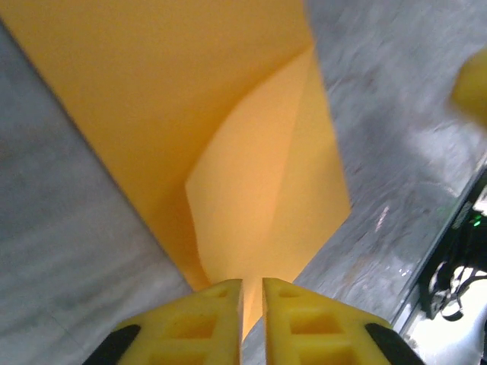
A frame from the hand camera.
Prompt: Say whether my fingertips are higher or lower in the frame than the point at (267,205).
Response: lower

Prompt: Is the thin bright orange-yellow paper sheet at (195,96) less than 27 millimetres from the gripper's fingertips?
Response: no

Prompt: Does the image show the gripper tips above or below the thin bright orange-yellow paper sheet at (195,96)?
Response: below

